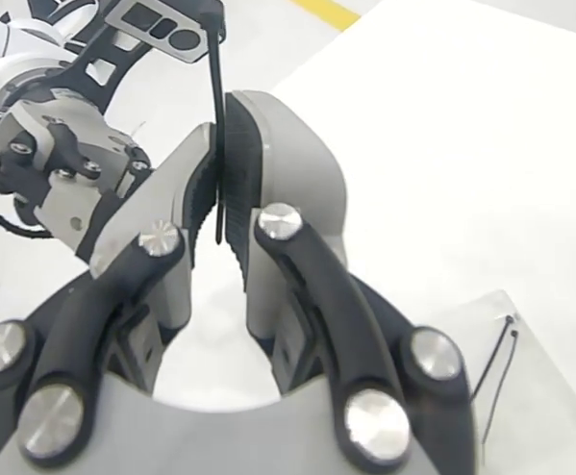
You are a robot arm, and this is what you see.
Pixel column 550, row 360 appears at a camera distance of 14.8 in.
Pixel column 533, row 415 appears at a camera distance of 14.5 in.
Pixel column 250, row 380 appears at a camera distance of 18.2 in.
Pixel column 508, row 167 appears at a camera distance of 17.5 in.
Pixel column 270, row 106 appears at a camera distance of 4.3 in.
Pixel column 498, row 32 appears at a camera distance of 20.2 in.
